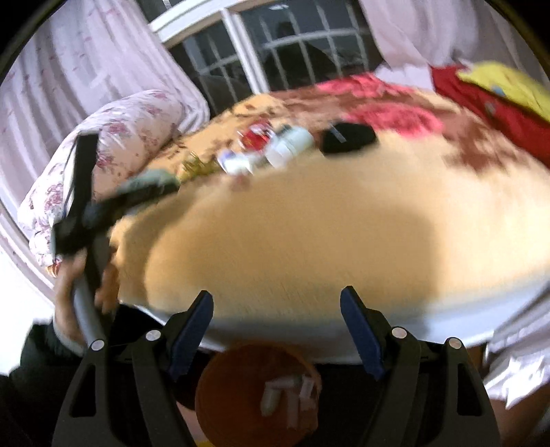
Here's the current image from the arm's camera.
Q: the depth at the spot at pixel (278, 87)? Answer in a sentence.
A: I'd estimate 68.1 centimetres.
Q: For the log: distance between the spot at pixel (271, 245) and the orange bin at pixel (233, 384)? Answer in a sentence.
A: That's roughly 42.8 centimetres.
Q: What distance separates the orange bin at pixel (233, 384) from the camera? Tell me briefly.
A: Roughly 40.0 centimetres from the viewpoint.
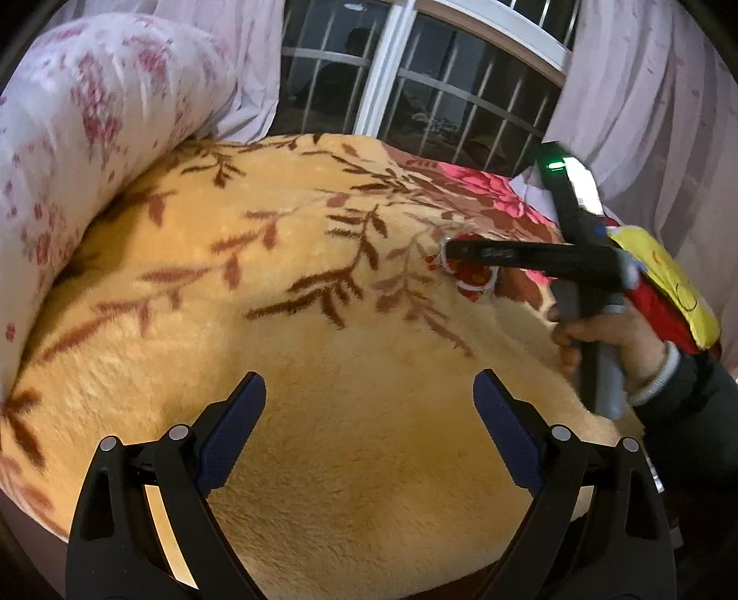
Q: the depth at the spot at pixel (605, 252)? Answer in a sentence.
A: I'd estimate 12.8 centimetres.
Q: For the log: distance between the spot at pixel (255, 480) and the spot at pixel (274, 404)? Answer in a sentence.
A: That's roughly 4.2 centimetres.
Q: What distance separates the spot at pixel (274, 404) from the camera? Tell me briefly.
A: Roughly 13.1 centimetres from the viewpoint.
